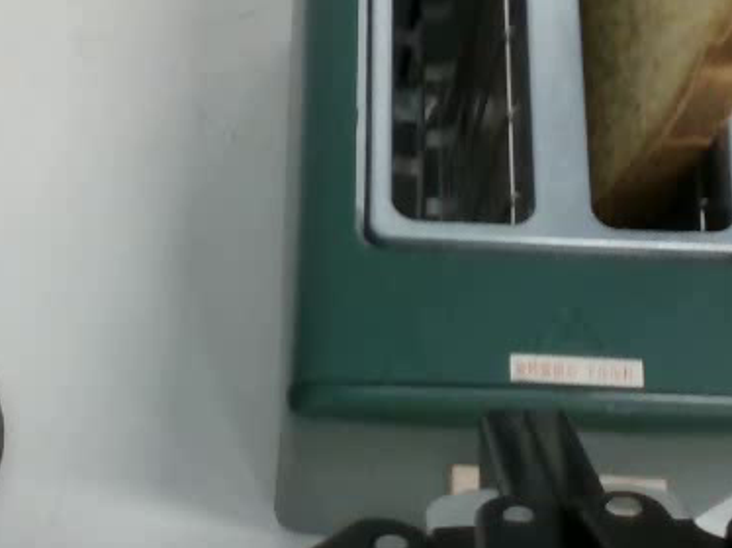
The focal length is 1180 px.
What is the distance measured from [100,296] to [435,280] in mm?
198

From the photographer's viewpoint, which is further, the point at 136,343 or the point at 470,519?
the point at 136,343

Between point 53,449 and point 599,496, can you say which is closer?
point 599,496

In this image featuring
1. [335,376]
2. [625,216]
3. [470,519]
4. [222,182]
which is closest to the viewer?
[470,519]

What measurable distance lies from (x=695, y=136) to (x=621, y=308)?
0.053m

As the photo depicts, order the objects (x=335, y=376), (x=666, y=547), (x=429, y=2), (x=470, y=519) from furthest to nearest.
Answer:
(x=429, y=2), (x=335, y=376), (x=470, y=519), (x=666, y=547)

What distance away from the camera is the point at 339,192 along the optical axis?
0.919ft

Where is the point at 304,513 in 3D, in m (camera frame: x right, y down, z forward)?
(-0.019, 0.075, 0.365)

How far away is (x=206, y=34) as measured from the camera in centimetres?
48.4

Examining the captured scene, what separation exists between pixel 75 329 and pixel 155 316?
2.9 centimetres

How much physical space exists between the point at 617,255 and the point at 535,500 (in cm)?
13.5

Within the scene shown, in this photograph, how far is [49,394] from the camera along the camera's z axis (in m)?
0.416

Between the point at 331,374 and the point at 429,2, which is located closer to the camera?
the point at 331,374

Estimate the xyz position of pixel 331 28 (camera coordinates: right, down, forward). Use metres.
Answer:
(-0.009, -0.062, 0.302)

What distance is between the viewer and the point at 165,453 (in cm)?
41.0

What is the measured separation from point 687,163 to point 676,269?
0.127 feet

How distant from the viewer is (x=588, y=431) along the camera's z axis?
269 mm

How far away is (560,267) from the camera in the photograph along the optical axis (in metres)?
0.274

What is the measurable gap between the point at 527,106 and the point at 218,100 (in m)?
0.204

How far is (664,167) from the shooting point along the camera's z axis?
30.5 cm

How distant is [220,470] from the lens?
0.409 metres

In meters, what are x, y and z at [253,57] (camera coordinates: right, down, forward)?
(-0.045, -0.087, 0.482)

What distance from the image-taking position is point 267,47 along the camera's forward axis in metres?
0.484
